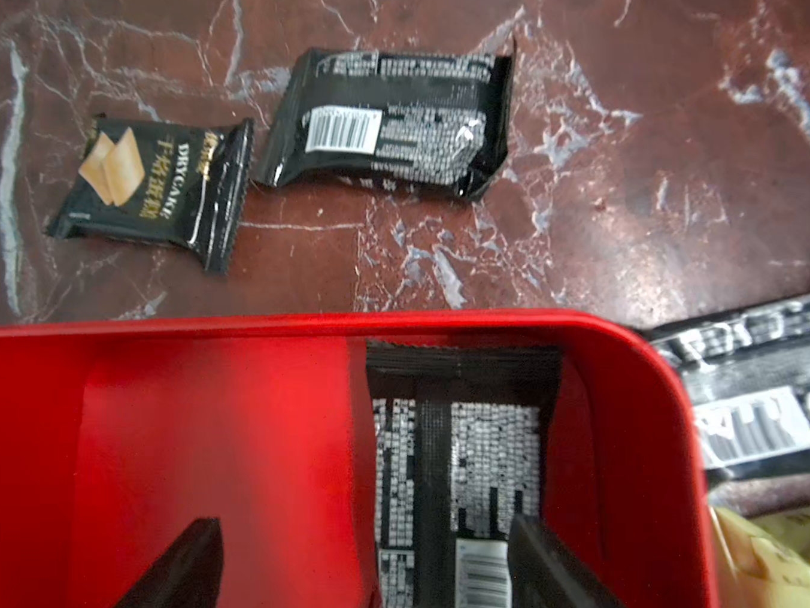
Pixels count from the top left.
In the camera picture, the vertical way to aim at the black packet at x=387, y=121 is up.
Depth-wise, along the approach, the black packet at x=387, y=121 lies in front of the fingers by 8.6 centimeters.
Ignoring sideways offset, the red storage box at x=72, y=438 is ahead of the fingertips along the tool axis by 5.2 centimeters.
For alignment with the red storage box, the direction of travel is left.
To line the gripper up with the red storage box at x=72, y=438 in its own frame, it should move 11.0 centimeters left and 2.2 centimeters down.
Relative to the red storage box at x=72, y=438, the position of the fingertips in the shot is lower.
